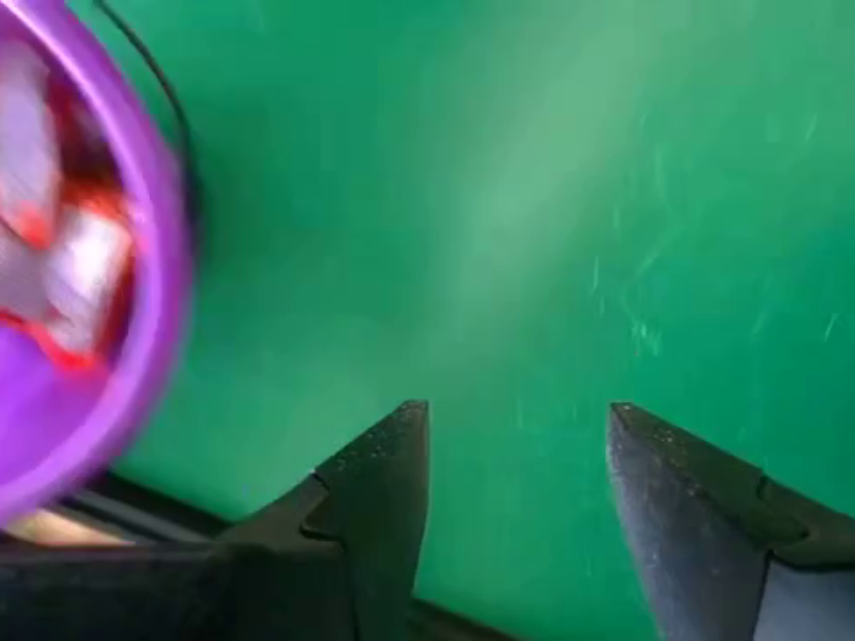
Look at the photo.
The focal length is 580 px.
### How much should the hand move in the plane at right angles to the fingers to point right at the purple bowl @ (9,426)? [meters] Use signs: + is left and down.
0.176, 0.049

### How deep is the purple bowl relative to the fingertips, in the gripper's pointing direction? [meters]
0.084

